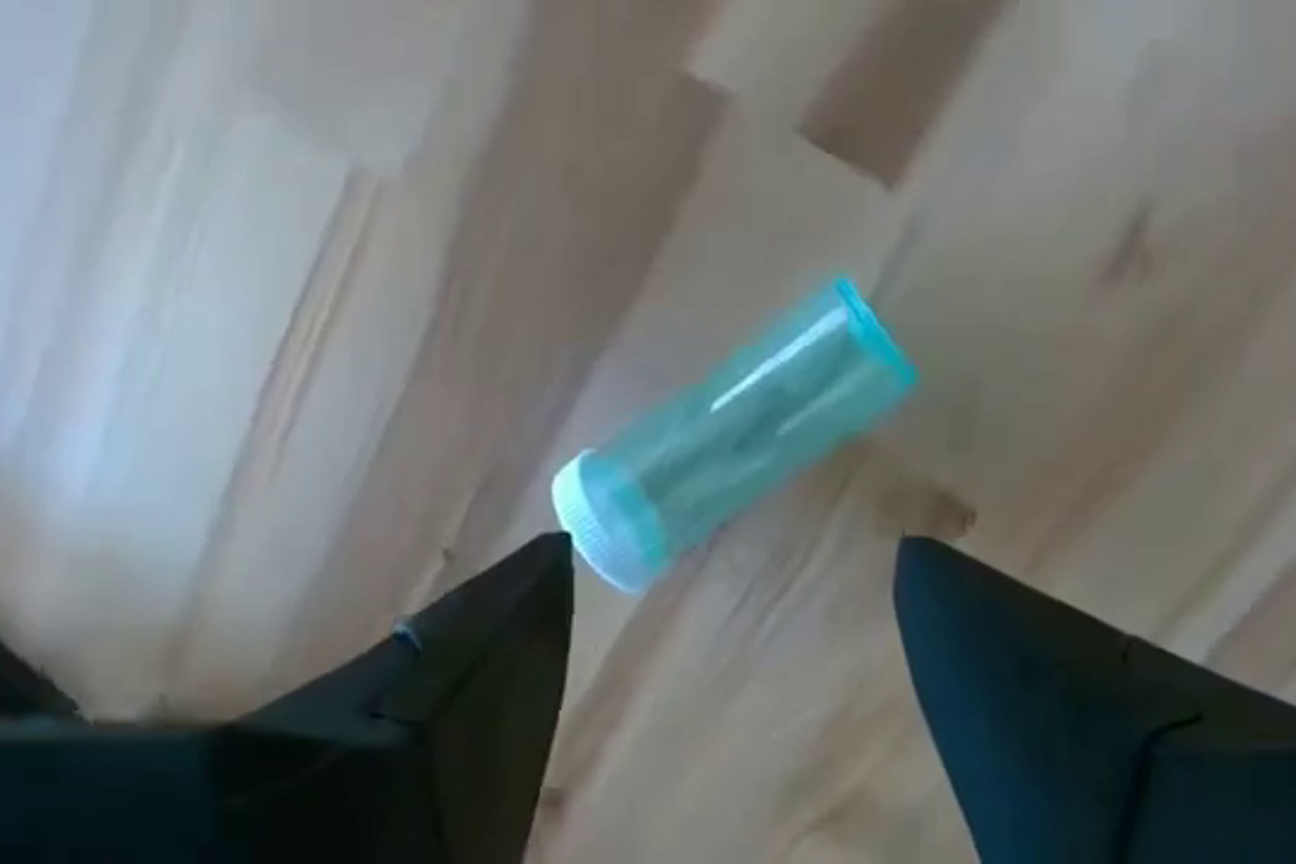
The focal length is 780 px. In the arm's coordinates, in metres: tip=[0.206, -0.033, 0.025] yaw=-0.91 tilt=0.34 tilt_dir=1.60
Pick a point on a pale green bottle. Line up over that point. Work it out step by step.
Pale green bottle: pixel (733, 433)
Where the gripper would land: (789, 513)
Error right in the image ≈ -0.008 m
Error up in the image ≈ 0.016 m
Image right, in the arm's axes = (cos(yaw), sin(yaw)) = (cos(-0.91), sin(-0.91)) = (0.614, -0.790)
Image up, in the arm's axes = (-sin(yaw), cos(yaw)) = (0.790, 0.614)
Move = error right * image right + error up * image up = -0.008 * (0.614, -0.790) + 0.016 * (0.790, 0.614) = (0.008, 0.016) m
New position = tip + move = (0.206, -0.033) + (0.008, 0.016) = (0.214, -0.017) m
Length of the move = sqrt(0.008^2 + 0.016^2) = 0.018 m
Lined up to begin with (within 0.02 m)? 0.018 < 0.02, so yes
